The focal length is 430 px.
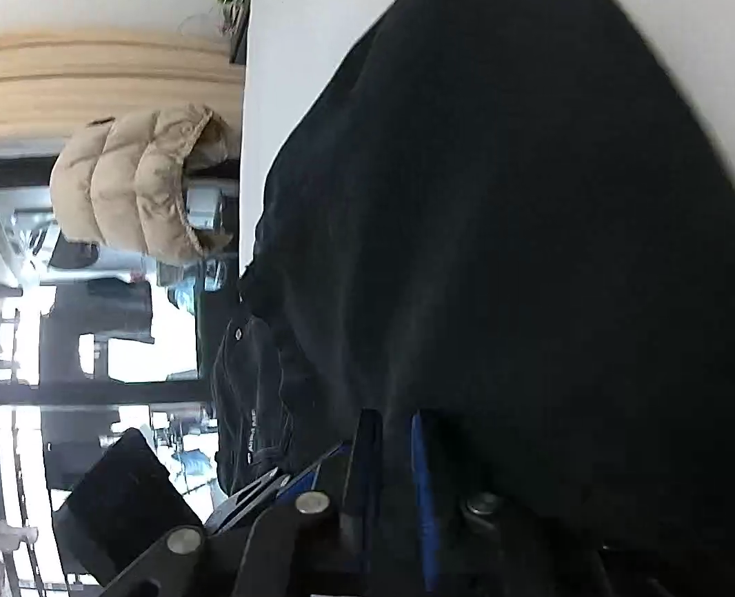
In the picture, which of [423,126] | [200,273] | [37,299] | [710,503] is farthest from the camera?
[37,299]

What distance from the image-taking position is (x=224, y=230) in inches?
65.61

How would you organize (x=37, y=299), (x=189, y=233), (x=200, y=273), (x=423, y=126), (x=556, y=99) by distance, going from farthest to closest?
(x=37, y=299), (x=200, y=273), (x=189, y=233), (x=423, y=126), (x=556, y=99)

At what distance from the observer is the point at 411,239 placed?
14.3cm

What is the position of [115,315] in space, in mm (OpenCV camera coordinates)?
(-1598, 94, 2365)

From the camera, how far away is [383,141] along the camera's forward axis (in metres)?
0.142

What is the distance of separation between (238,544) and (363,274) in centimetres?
11.1

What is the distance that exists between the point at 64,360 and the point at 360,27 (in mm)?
2732

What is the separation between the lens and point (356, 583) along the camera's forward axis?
69 mm

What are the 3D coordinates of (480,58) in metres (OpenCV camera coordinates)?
(0.032, -0.070, 0.107)

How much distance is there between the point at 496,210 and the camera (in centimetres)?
10.8

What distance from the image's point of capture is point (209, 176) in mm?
1399

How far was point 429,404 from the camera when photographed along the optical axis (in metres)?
0.135

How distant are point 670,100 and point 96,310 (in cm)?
286.5

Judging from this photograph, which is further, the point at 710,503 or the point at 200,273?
the point at 200,273

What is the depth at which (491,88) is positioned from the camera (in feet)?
0.349

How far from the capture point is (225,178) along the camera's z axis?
1.425m

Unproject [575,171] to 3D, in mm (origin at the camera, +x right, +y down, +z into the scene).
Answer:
(49, -31, 90)

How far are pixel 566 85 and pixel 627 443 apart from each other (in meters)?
0.090

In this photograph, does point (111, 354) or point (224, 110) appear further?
point (111, 354)

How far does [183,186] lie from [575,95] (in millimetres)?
1363

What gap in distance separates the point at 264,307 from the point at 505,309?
0.207 meters

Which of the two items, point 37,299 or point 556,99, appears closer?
point 556,99
